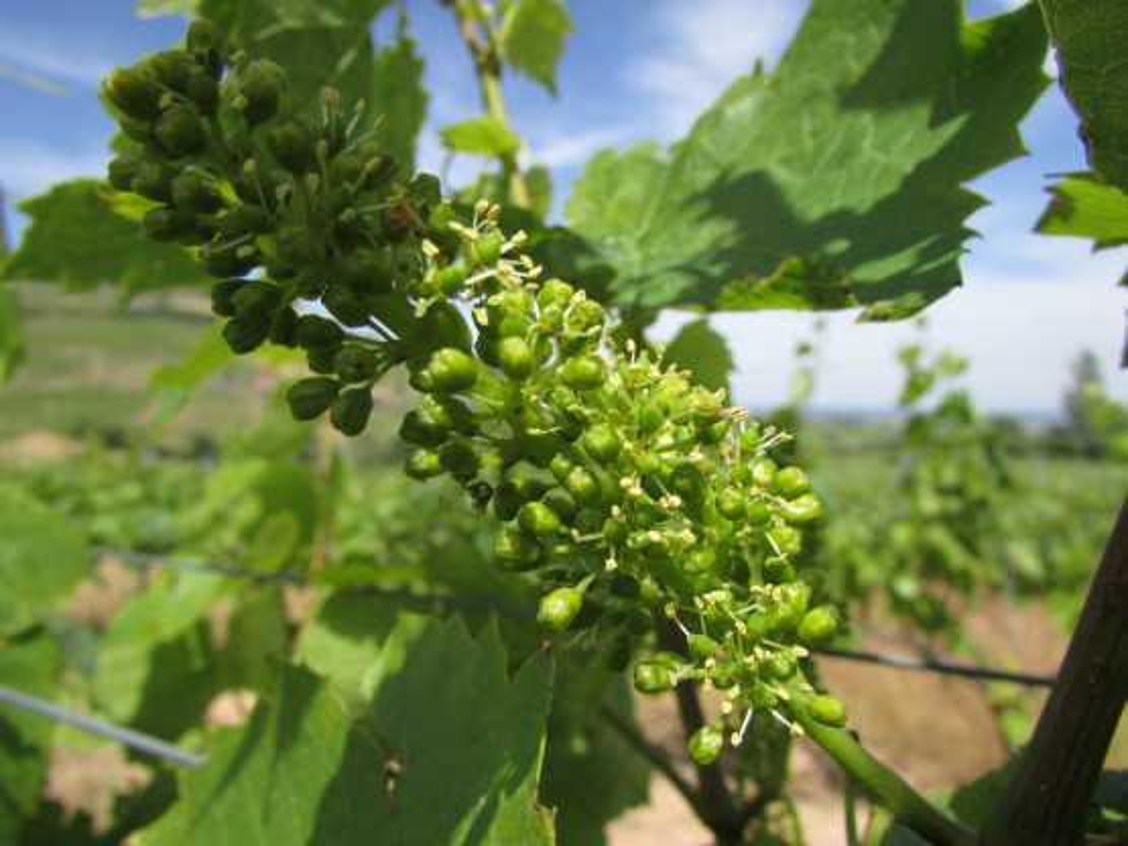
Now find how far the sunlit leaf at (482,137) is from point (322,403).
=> 16.5 cm
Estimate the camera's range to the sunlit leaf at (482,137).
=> 37.7 cm
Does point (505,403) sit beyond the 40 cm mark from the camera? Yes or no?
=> No
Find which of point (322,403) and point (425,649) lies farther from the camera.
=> Point (425,649)
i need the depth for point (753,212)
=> 32.7 cm
